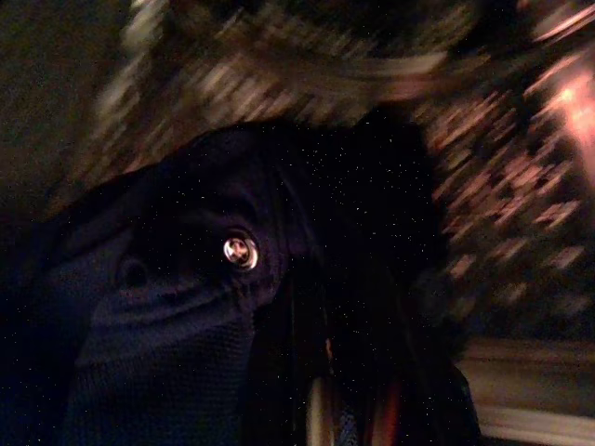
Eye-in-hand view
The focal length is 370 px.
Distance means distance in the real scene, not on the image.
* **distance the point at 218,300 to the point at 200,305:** 0.6 cm.
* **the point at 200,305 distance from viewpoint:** 10.9 cm.
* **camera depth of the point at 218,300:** 10.7 cm.
